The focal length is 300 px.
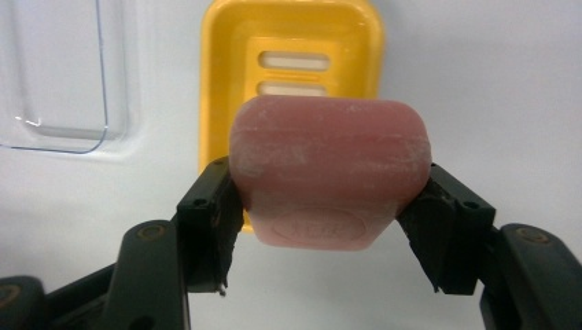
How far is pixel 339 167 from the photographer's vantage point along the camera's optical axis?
0.235ft

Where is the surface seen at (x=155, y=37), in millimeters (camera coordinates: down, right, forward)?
(-83, -89, 195)

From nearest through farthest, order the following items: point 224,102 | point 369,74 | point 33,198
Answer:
1. point 369,74
2. point 224,102
3. point 33,198

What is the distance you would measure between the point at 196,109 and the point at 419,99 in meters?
0.143

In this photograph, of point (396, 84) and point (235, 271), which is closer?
point (396, 84)

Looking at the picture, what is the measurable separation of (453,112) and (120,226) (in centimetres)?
24.9

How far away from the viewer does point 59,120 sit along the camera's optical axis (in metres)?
0.218

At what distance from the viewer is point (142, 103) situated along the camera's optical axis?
206mm

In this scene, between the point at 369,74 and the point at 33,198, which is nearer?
the point at 369,74

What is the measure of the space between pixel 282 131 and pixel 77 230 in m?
0.242

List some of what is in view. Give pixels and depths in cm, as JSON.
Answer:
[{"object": "pink soap bar", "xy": [330, 179], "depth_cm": 7.3}]

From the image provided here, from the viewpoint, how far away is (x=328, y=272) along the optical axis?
21.3 cm

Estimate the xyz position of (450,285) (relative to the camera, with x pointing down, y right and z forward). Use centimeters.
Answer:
(2.9, 3.8, 7.1)

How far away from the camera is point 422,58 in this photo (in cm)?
17.6

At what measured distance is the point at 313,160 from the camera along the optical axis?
72mm

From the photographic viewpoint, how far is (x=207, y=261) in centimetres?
6.8

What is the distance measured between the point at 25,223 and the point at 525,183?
367 mm

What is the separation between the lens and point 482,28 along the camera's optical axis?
168 mm
